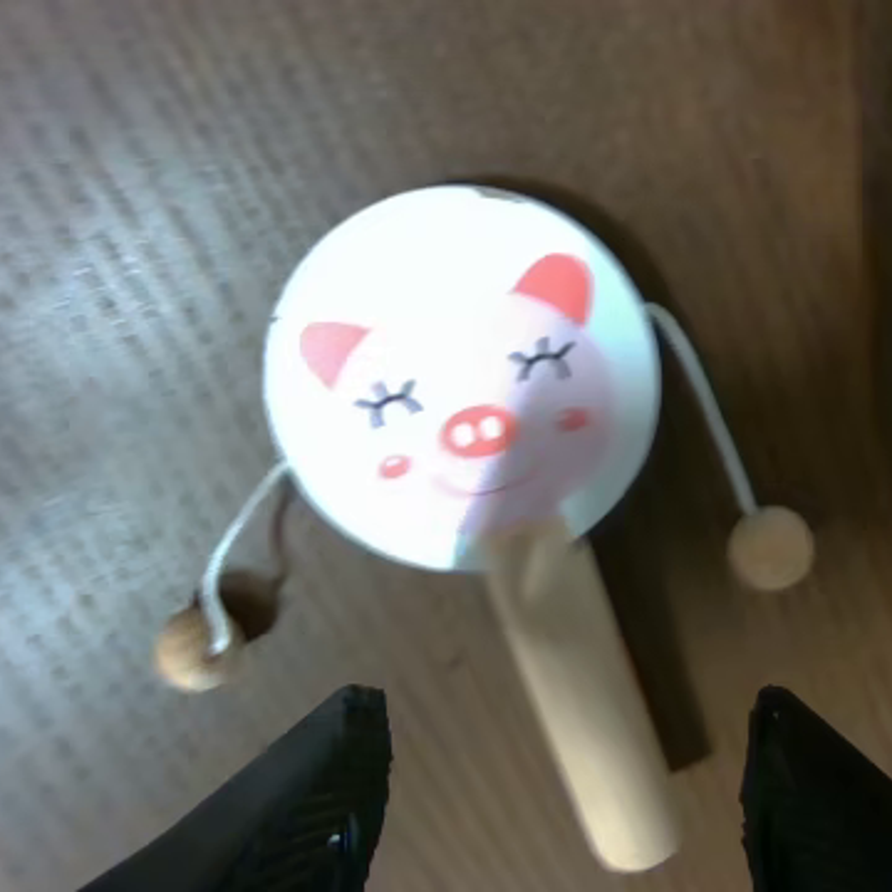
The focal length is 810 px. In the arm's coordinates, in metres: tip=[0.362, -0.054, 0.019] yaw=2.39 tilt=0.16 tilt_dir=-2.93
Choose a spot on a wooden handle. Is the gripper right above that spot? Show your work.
Wooden handle: at (548, 590)
Spot straight below the gripper: (529, 624)
Error right in the image: about 0.002 m
Error up in the image: about 0.005 m
Image right, in the arm's axes = (cos(yaw), sin(yaw)) = (cos(2.39), sin(2.39)) = (-0.731, 0.683)
Image up, in the arm's axes = (-sin(yaw), cos(yaw)) = (-0.683, -0.731)
Move = error right * image right + error up * image up = 0.002 * (-0.731, 0.683) + 0.005 * (-0.683, -0.731) = (-0.005, -0.002) m
Goal = tip + move = (0.362, -0.054) + (-0.005, -0.002) = (0.357, -0.056) m
Length of the move = sqrt((-0.005)^2 + (-0.002)^2) = 0.005 m
Lined up (within 0.02 m)? 0.005 < 0.02, so yes
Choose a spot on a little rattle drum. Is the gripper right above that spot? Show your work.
Little rattle drum: at (464, 362)
Spot straight below the gripper: (529, 624)
Error right in the image: about -0.009 m
Error up in the image: about 0.038 m
Image right, in the arm's axes = (cos(yaw), sin(yaw)) = (cos(2.39), sin(2.39)) = (-0.731, 0.683)
Image up, in the arm's axes = (-sin(yaw), cos(yaw)) = (-0.683, -0.731)
Move = error right * image right + error up * image up = -0.009 * (-0.731, 0.683) + 0.038 * (-0.683, -0.731) = (-0.019, -0.034) m
Goal = tip + move = (0.362, -0.054) + (-0.019, -0.034) = (0.343, -0.088) m
Length of the move = sqrt((-0.019)^2 + (-0.034)^2) = 0.039 m
Lined up (within 0.02 m)? 0.039 >= 0.02, so no
